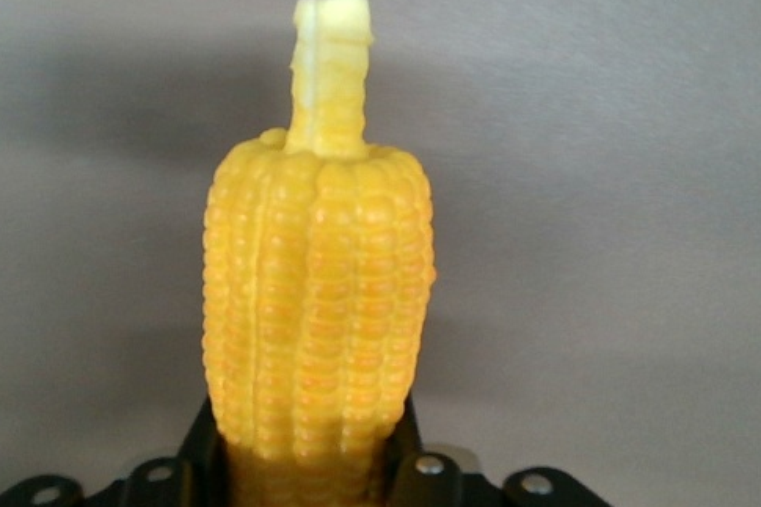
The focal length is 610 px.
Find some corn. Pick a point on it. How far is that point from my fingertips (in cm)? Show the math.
Where the fingertips would meet: at (310, 413), depth ≈ 16.4 cm
Corn: at (317, 220), depth ≈ 10.6 cm
Ahead = object depth - fingertip depth = 10.6 - 16.4 = -5.8 cm
Right of the fingertips ≈ 0.5 cm
Down from the fingertips ≈ -5.5 cm
Straight-line distance = √(ahead² + right² + down²) = √((-5.8)² + 0.5² + (-5.5)²) = 8.0 cm
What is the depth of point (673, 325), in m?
0.18
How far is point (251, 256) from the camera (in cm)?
11.0
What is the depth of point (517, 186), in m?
0.18
